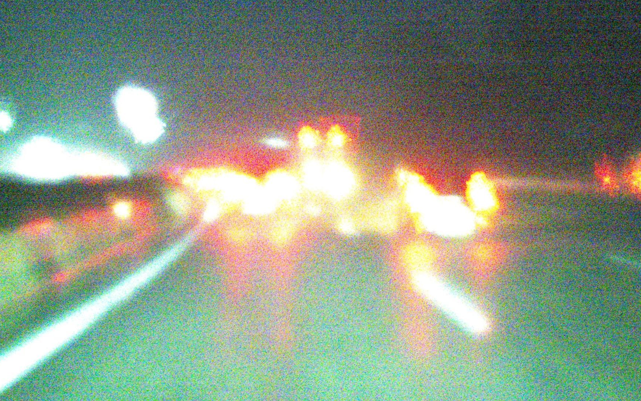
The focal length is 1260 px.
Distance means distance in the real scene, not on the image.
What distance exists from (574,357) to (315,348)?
2.18m

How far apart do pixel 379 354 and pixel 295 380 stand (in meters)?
1.32

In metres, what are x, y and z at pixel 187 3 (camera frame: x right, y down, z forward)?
(-3.84, -5.64, 36.29)

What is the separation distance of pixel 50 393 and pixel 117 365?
55.4 inches

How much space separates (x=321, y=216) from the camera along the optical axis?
3483 cm

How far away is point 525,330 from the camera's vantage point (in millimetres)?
12294

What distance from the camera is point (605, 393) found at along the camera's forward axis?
28.7 ft

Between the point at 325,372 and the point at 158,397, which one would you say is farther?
the point at 325,372

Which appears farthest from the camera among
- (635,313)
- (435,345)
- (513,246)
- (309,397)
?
(513,246)

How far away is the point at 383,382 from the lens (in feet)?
30.0

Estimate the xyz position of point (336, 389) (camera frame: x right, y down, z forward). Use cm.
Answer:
(11, 133, 891)

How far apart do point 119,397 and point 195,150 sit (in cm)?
2825

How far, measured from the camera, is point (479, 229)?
25.3 meters

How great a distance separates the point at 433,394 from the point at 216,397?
1.49 metres

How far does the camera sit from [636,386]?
8.97m

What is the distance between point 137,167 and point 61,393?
2805 cm

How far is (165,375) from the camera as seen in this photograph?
31.0 ft

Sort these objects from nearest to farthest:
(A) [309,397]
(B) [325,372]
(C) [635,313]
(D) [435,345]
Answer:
1. (A) [309,397]
2. (B) [325,372]
3. (D) [435,345]
4. (C) [635,313]

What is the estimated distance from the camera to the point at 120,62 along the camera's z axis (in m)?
36.3

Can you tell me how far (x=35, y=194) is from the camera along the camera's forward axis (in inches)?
846

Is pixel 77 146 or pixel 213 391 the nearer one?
pixel 213 391

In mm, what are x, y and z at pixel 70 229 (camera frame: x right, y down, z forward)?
(-3822, 447, 19283)
